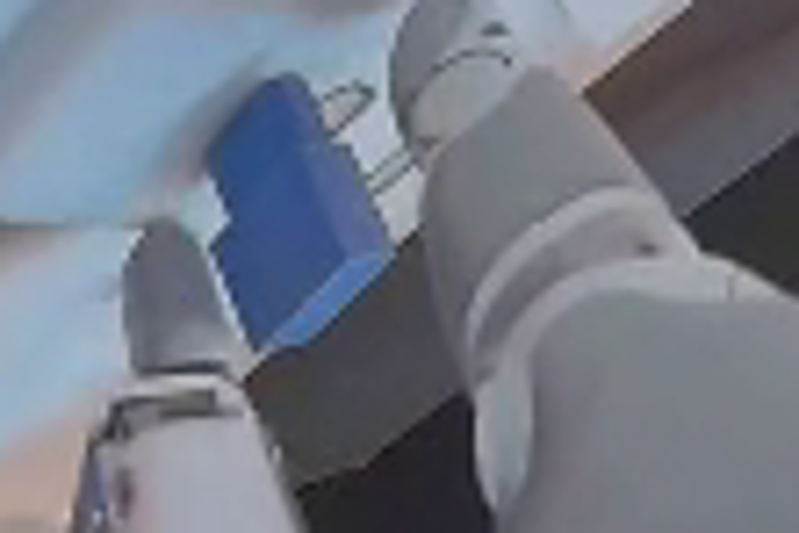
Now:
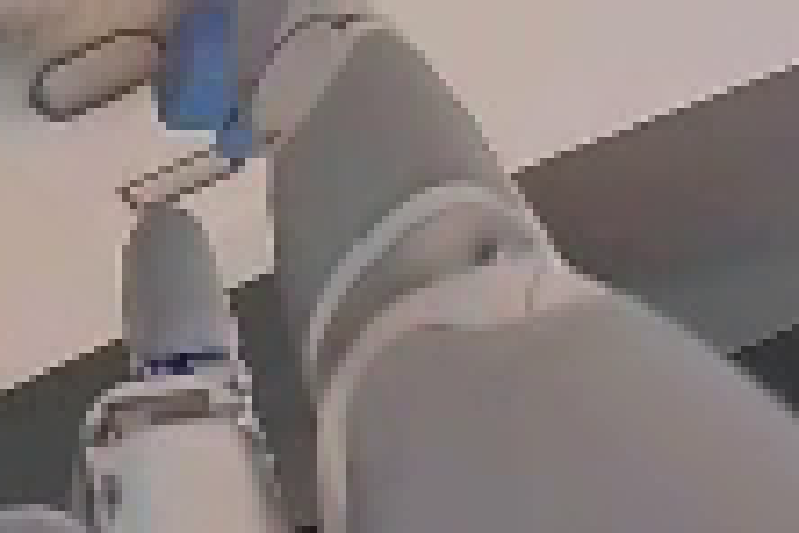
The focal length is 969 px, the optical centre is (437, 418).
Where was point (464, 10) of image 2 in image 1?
out of view
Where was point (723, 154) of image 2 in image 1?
out of view
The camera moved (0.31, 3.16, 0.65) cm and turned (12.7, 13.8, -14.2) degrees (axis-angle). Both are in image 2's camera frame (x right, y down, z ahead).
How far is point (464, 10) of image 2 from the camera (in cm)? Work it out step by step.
Same point in image 1: out of view, so can't triangulate
Depth by eye ≈ 17.1 cm
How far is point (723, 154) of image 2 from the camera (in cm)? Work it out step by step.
Same point in image 1: out of view, so can't triangulate
Depth by eye ≈ 30.0 cm
